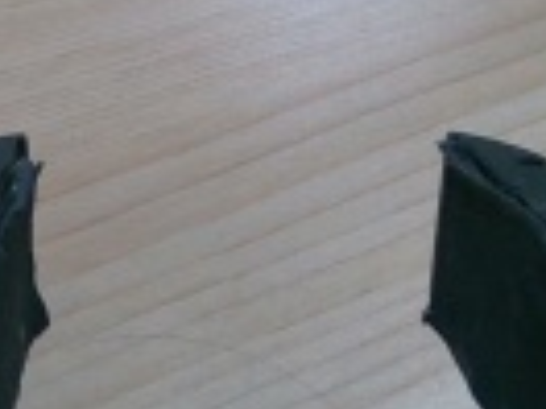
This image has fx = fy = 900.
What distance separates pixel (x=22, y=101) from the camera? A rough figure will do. 9in
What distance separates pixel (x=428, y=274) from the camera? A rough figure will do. 8in
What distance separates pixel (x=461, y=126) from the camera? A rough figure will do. 9in
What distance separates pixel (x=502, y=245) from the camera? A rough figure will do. 4in
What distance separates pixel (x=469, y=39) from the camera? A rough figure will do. 10in
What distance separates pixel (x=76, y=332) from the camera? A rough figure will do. 7in
